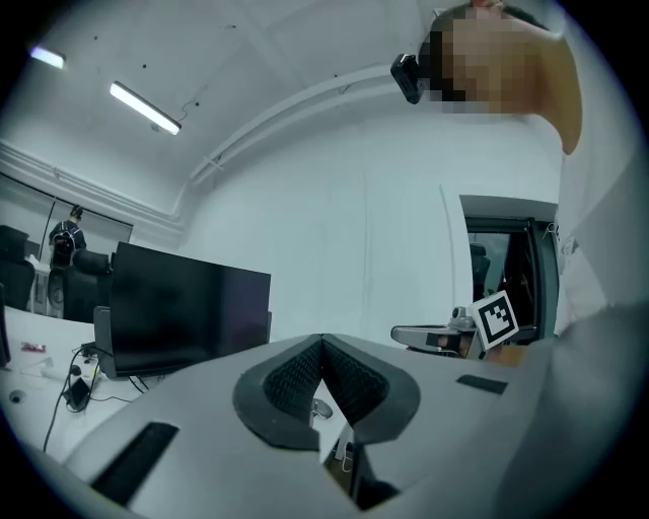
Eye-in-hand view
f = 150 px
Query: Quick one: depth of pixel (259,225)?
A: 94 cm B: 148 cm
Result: B
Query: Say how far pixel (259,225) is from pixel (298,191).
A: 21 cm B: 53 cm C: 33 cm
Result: B
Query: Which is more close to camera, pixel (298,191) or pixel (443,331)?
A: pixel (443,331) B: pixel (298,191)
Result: A
